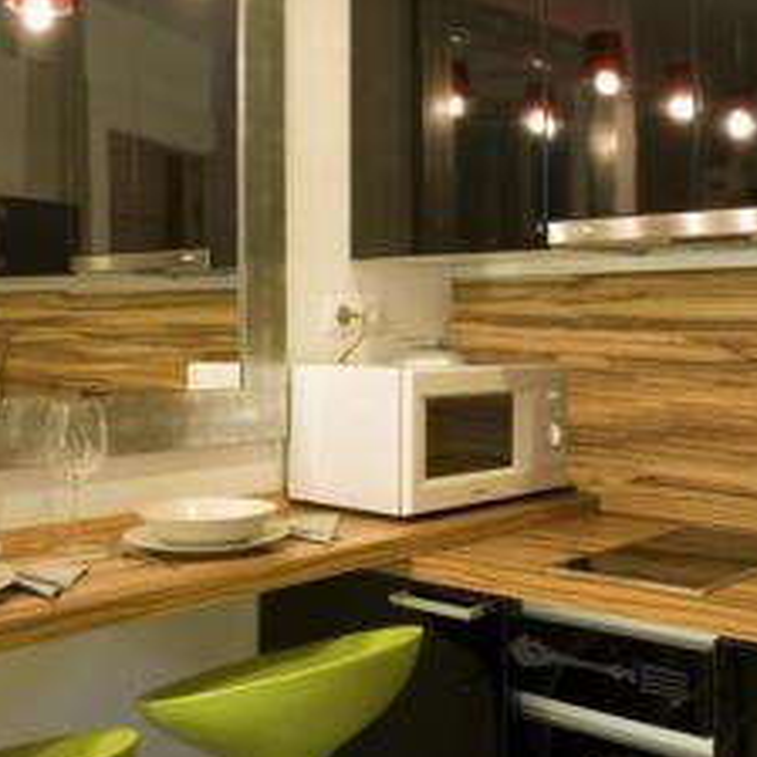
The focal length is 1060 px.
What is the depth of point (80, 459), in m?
1.72
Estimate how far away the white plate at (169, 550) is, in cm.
164.7
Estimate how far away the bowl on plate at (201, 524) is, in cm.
164.6
